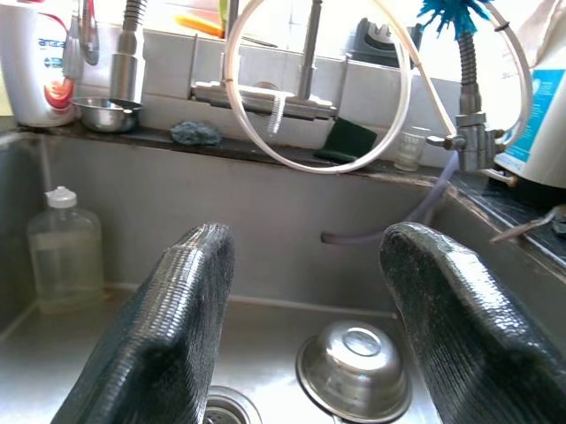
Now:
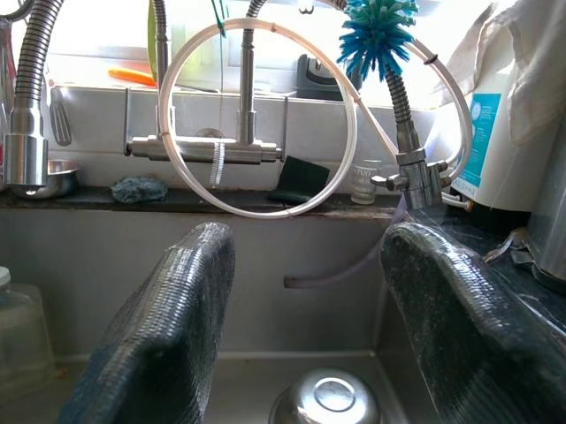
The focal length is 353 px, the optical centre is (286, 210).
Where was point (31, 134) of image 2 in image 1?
[134, 55]
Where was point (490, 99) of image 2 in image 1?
[552, 75]
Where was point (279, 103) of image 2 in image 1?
[337, 64]
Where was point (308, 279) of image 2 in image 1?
[344, 237]
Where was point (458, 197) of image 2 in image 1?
[502, 172]
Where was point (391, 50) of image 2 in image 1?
[471, 9]
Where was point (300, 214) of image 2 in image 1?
[346, 172]
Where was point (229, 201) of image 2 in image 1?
[280, 153]
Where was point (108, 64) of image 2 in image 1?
[176, 11]
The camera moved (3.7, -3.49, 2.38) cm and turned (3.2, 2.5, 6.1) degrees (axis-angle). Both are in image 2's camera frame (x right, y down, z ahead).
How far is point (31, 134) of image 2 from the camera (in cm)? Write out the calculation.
Match in image 1: (134, 55)
Lens distortion: small
Without the rotation = (134, 55) rotated by (-3.2, -2.5, -6.1) degrees = (104, 93)
Disparity in x = 104 - 31 = 73 px
Pixels from centre = 104 - 286 = -182 px
Depth = (focal length * move right - pixels from centre * move ahead) / disparity = (353 * 3.7 - (-182) * 2.38) / 73 = (1306.1 - (-433.16)) / 73 = 1739.26 / 73 = 23.8 cm
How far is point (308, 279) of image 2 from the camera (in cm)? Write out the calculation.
Match in image 1: (344, 237)
Lens distortion: small
Without the rotation = (344, 237) rotated by (-3.2, -2.5, -6.1) degrees = (332, 251)
Disparity in y = 251 - 279 = -28 px
Pixels from centre = 251 - 210 = 41 px
Depth = (focal length * move down - pixels from centre * move ahead) / disparity = (353 * (-3.49) - 41 * 2.38) / (-28) = (-1231.97 - 97.58) / (-28) = -1329.55 / (-28) = 47.5 cm
